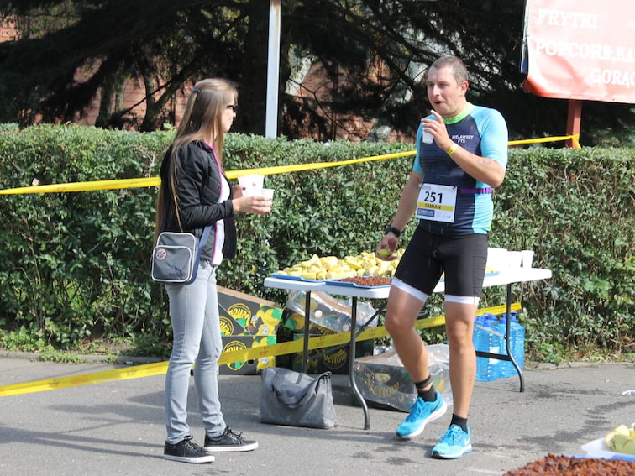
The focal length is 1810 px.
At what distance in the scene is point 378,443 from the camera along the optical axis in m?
10.2

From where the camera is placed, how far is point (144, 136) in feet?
47.1

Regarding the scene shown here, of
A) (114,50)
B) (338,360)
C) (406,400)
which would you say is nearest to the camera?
(406,400)

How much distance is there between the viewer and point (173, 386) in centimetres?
903

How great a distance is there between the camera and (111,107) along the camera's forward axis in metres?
27.6

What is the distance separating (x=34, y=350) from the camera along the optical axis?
14.6m

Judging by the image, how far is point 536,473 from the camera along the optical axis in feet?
15.4

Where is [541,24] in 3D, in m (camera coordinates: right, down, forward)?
(2.01, -1.92, 16.25)

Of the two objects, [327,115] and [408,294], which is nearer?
[408,294]

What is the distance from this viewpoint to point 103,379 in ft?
33.9

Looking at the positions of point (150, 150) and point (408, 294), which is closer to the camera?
point (408, 294)

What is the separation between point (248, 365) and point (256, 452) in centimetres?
399

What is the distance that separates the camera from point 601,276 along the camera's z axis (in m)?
15.4

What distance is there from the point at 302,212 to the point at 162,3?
1002 centimetres

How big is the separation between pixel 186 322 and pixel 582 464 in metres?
4.31

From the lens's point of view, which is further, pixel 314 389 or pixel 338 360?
pixel 338 360

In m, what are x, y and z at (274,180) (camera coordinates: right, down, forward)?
(-0.35, -0.47, 14.53)

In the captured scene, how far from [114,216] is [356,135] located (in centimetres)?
1269

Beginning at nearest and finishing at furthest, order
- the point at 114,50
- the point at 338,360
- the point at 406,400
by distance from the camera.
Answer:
1. the point at 406,400
2. the point at 338,360
3. the point at 114,50

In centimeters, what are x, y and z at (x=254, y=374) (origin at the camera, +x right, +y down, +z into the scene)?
(-48, 104, 1379)

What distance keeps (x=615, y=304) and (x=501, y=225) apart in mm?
1271

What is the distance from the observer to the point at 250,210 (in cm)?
902

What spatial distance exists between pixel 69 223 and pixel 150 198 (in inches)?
29.4
